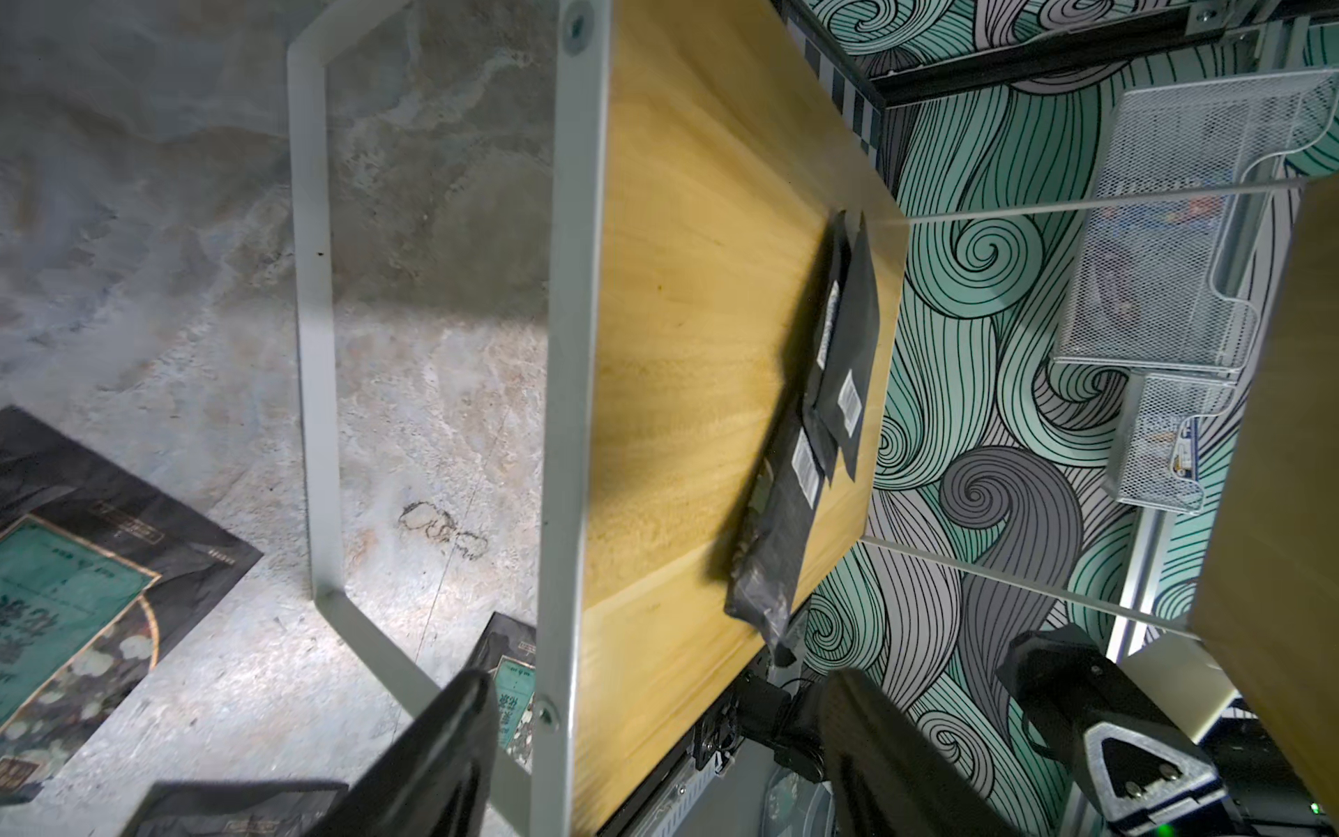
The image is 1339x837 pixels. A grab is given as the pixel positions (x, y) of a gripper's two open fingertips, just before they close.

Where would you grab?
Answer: [[326, 695], [427, 621]]

